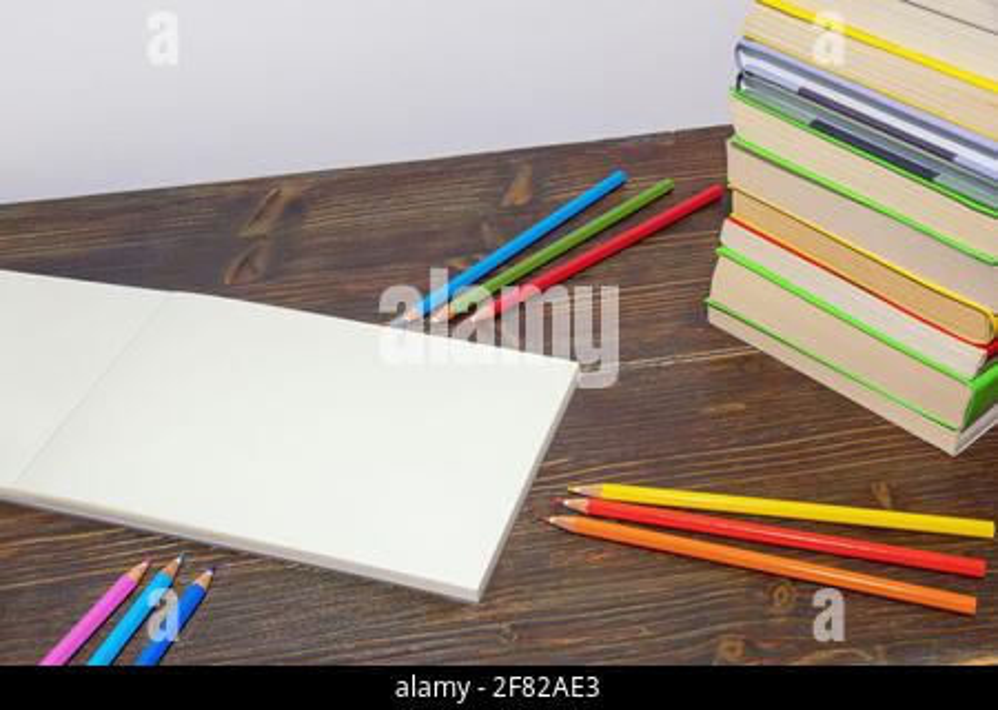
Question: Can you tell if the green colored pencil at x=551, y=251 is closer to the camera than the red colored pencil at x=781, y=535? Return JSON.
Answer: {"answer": false}

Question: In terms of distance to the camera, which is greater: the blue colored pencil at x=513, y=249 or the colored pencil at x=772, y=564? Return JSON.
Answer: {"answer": "blue colored pencil"}

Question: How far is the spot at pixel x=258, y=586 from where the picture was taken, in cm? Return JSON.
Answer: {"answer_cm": 78.5}

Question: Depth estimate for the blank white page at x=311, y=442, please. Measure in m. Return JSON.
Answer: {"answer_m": 0.826}

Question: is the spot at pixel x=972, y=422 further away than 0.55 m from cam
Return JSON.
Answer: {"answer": true}

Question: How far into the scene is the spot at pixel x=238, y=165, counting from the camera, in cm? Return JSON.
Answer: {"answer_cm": 104.7}

